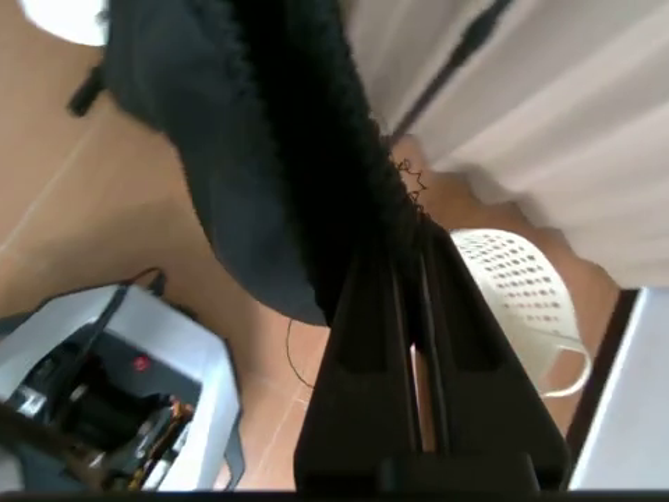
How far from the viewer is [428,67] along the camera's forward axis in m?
0.992

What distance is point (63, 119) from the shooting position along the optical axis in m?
1.277

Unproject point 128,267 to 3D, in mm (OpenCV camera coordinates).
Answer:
(-539, 43, 1248)

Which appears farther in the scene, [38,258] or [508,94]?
[38,258]

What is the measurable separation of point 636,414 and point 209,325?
47.28 inches

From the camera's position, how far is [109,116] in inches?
50.92

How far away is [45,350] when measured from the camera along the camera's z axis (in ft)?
3.107

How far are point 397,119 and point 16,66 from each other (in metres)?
1.034

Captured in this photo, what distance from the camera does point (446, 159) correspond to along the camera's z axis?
4.305ft

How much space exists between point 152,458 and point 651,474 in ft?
3.940

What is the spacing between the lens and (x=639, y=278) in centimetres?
138.2

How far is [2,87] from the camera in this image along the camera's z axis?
1.262 meters

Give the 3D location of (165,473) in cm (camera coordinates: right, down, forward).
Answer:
(-36.4, 48.1, 101.1)

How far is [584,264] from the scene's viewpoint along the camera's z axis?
1.480 meters

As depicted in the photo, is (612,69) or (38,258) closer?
(612,69)

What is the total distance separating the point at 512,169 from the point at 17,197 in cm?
129.7

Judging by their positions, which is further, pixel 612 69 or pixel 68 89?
pixel 68 89

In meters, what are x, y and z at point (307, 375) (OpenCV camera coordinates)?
(-0.072, 0.347, 1.279)

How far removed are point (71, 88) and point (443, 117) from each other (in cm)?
101.8

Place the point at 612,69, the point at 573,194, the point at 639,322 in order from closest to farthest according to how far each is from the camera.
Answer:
the point at 612,69
the point at 573,194
the point at 639,322

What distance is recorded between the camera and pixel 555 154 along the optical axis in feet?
3.377

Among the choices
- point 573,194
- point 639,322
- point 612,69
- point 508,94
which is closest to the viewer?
point 612,69

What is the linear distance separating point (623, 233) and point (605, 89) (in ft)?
1.826
